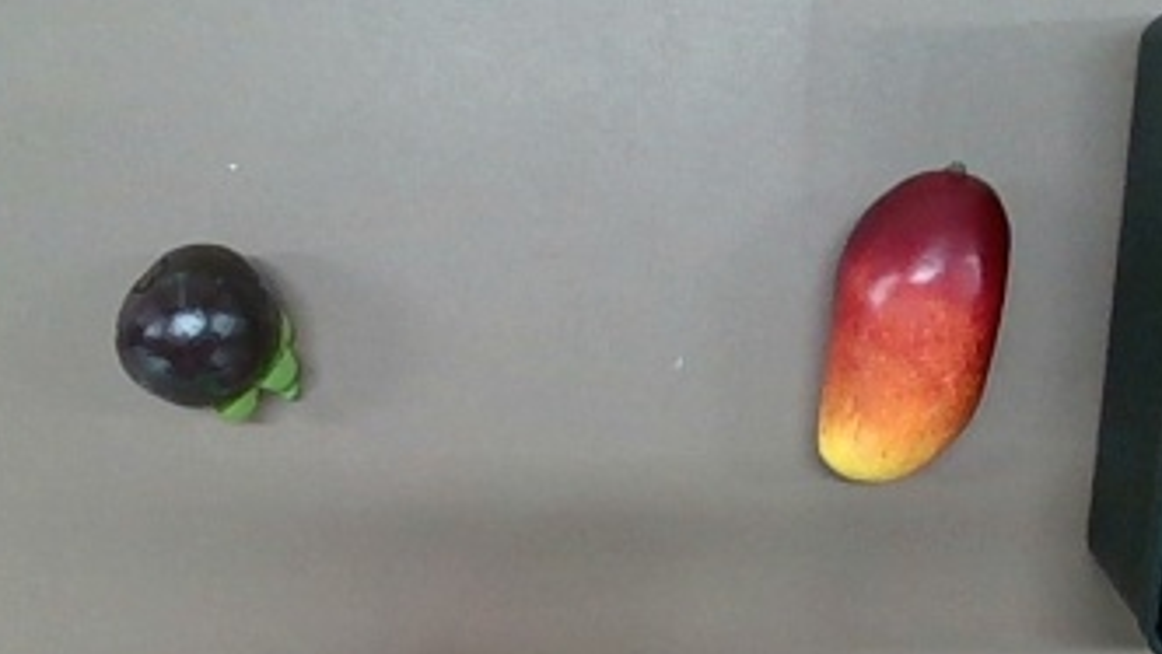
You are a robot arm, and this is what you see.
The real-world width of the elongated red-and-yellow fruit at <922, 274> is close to 2.3 inches.
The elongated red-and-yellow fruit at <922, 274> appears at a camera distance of 19.3 inches.
